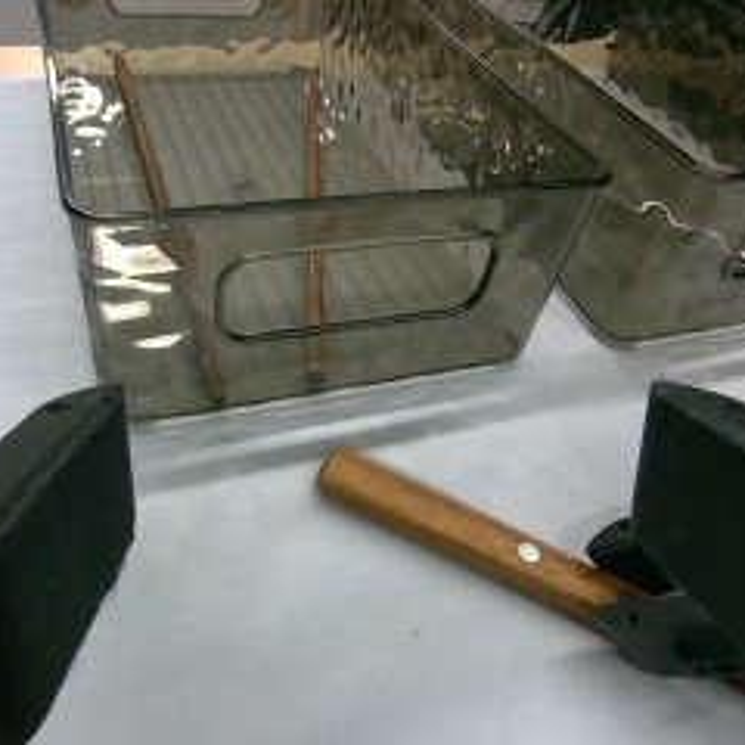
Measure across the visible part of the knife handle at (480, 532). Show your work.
True size ≈ 1.5 cm
Endpoints: (466, 562), (489, 515)
Size in the image = √((489 − 466)² + (562 − 515)²) = 52 px
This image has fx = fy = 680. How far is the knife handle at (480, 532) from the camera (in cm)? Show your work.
Depth = focal length × true size ÷ size in the image = 680 × 1.5 ÷ 52 = 19.6 cm
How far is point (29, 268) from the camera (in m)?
0.253
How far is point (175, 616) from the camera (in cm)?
16.8
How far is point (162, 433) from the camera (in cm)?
20.7
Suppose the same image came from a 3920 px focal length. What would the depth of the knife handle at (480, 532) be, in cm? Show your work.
Depth = focal length × true size ÷ size in the image = 3920 × 1.5 ÷ 52 = 113.1 cm
